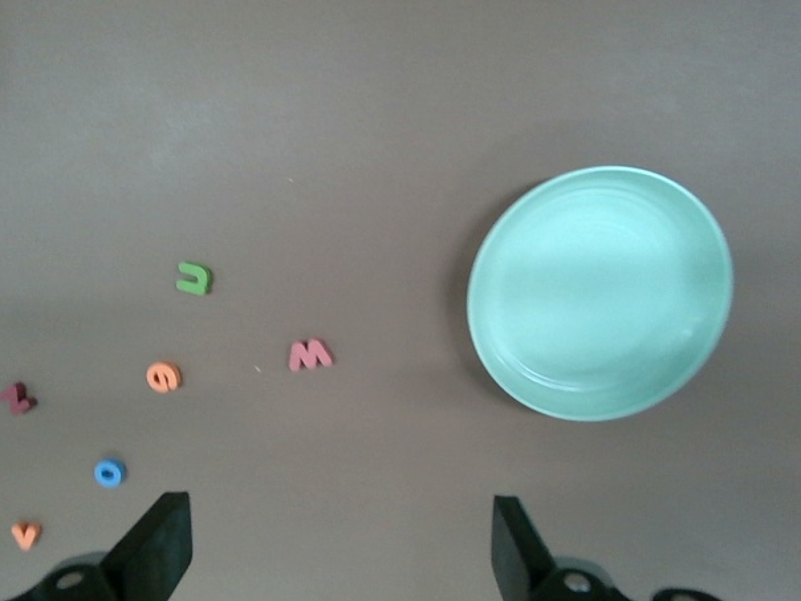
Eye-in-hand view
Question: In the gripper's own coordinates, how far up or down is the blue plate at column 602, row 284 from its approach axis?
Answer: Up by 0.060 m

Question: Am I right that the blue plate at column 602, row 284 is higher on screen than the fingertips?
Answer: Yes

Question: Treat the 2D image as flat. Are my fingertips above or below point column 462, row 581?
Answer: Above

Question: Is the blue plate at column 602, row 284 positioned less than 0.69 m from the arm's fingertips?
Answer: Yes

